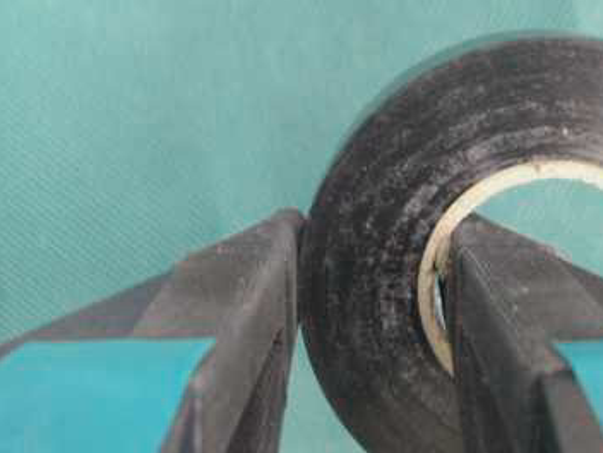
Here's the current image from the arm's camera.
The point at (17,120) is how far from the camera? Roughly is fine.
The distance from the camera to the point at (17,120) is 229 millimetres.

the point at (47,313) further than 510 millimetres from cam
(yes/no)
No

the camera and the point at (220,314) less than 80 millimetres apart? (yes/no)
No

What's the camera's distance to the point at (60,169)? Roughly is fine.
The point at (60,169) sits 229 millimetres from the camera.

